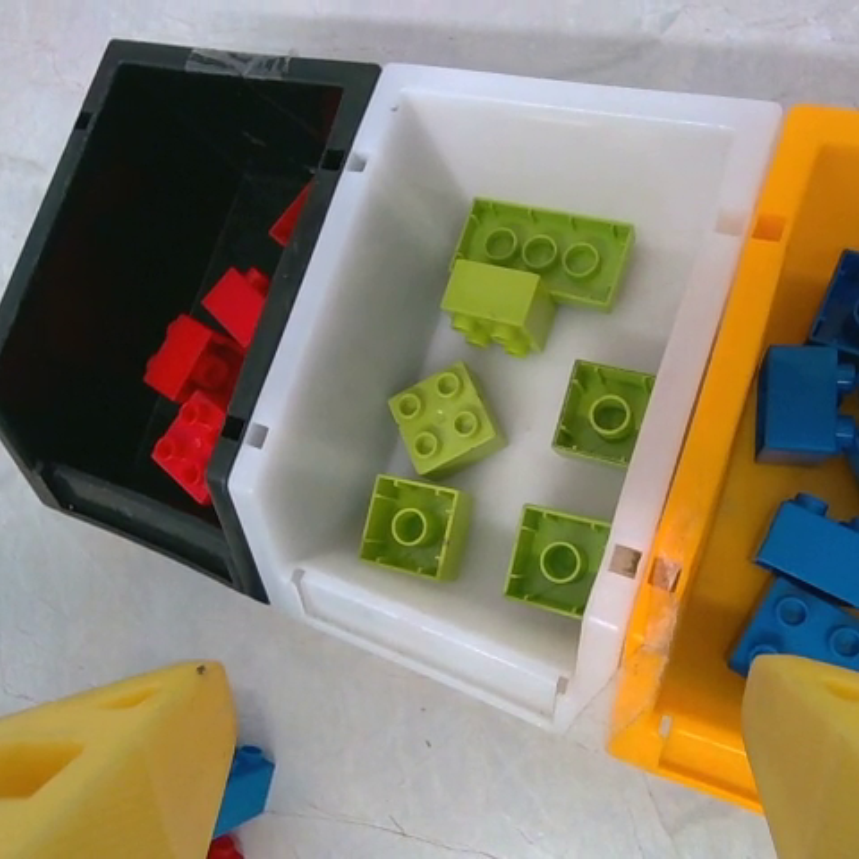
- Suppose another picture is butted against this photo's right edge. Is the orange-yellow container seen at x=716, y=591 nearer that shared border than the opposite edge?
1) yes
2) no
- 1
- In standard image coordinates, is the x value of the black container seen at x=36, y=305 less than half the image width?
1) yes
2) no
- 1
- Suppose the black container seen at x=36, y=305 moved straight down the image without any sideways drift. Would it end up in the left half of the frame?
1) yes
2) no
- 1
